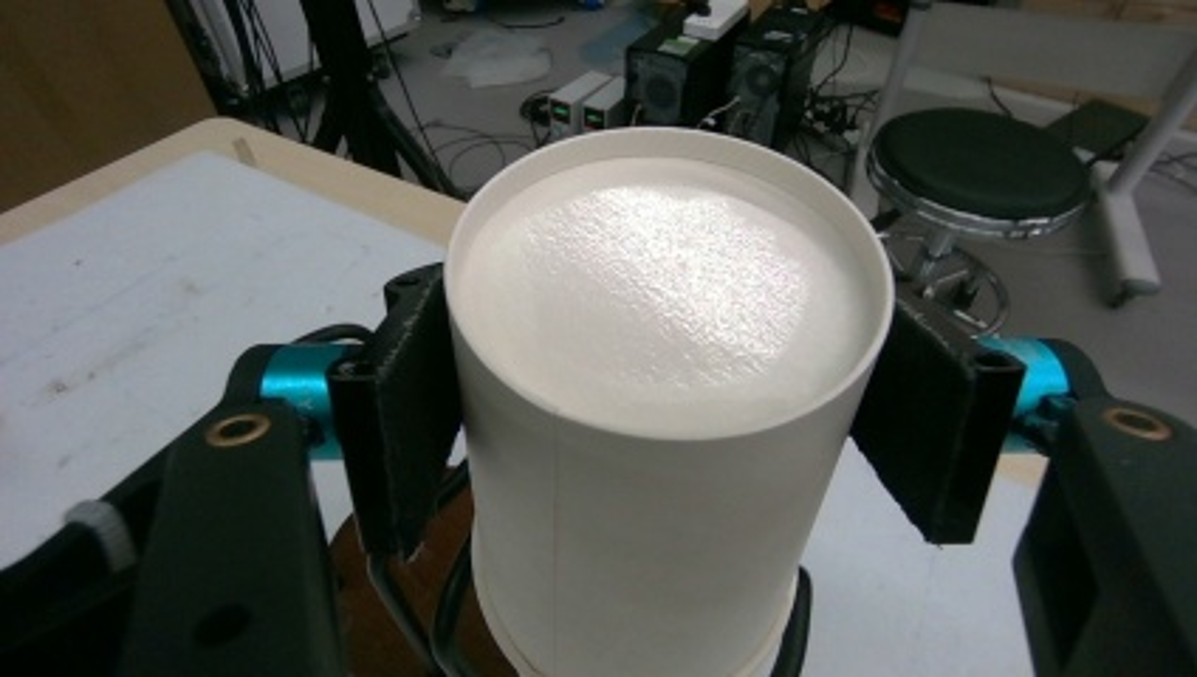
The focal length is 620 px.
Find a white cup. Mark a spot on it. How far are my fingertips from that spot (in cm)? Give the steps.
Where the fingertips would meet: at (646, 373), depth ≈ 11.2 cm
White cup: at (664, 283), depth ≈ 8.8 cm
Forward = object depth − fingertip depth = 8.8 − 11.2 = -2.4 cm
Right of the fingertips ≈ 0.1 cm
Down from the fingertips ≈ -1.4 cm
Total distance = √(forward² + right² + down²) = √((-2.4)² + 0.1² + (-1.4)²) = 2.8 cm
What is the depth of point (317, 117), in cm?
190.3
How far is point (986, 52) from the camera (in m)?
1.451
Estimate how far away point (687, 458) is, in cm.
7.1
